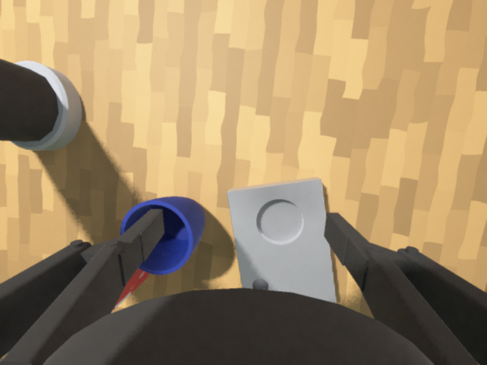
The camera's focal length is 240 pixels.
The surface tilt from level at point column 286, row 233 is 0 degrees.
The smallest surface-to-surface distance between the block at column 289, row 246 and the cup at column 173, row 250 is 3 centimetres.
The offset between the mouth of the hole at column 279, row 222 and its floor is 1 centimetre.
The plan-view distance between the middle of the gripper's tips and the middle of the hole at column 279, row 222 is 3 centimetres.
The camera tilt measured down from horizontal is 80 degrees.
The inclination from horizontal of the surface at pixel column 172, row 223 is 0 degrees.
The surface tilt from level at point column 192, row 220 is 88 degrees.
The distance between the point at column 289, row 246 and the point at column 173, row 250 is 11 centimetres.
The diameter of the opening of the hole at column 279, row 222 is 4 centimetres.
